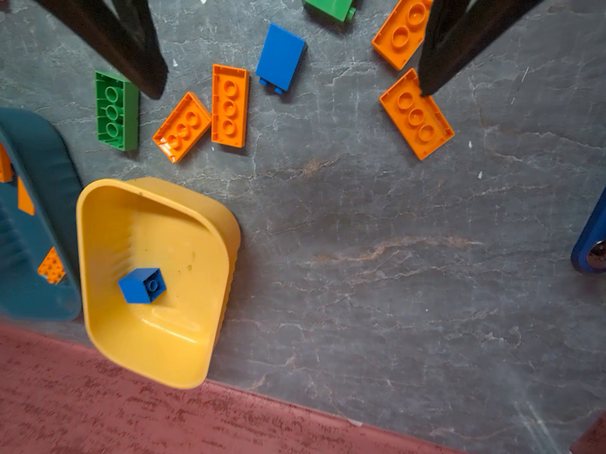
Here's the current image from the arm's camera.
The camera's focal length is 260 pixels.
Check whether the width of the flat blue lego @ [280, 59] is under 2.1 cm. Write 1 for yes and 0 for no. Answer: 0
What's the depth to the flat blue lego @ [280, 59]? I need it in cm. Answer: 21.9
